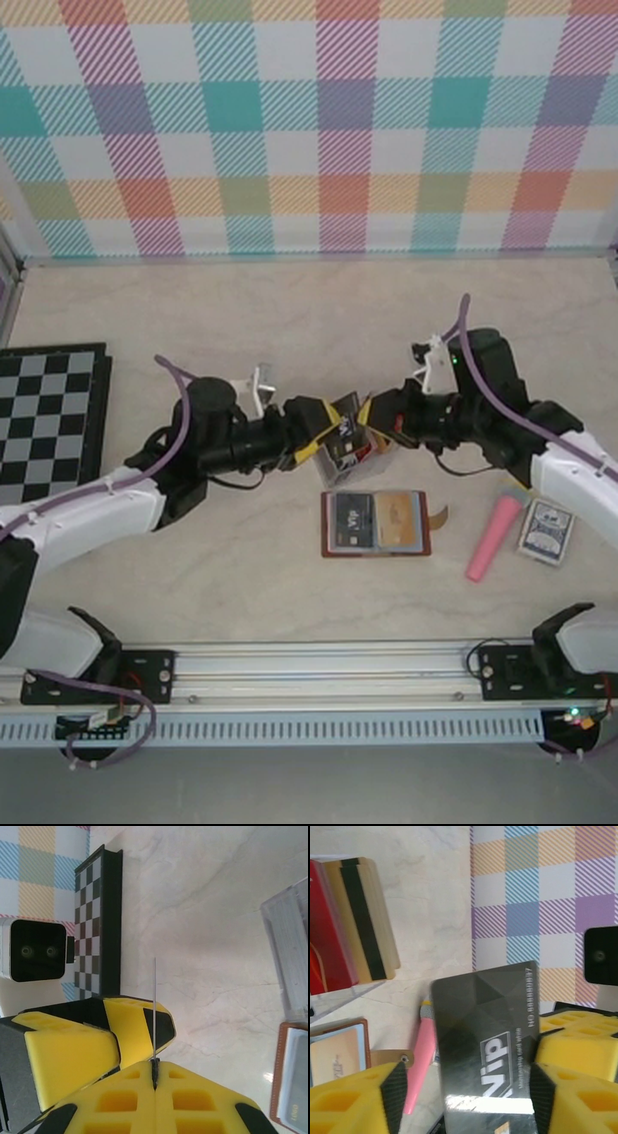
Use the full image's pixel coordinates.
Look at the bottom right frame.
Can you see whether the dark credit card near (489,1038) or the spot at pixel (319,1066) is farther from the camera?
the spot at pixel (319,1066)
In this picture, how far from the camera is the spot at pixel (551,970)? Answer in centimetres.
65.1 centimetres
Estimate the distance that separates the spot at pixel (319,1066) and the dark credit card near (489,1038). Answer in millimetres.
186 millimetres
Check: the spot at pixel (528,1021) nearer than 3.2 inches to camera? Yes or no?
no
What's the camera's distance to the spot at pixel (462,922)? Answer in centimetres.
58.5 centimetres
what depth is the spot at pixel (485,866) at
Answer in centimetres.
69.7 centimetres
